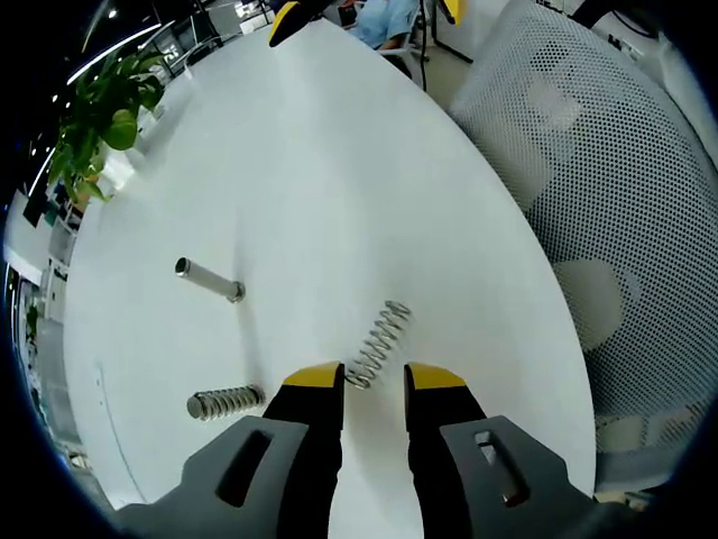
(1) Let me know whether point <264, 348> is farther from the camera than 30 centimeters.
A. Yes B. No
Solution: B
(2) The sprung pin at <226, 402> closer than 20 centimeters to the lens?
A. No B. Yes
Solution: B
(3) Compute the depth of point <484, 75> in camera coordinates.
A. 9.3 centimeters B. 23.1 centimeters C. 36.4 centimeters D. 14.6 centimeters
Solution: D
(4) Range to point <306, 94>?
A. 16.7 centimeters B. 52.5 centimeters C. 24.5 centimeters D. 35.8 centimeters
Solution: C
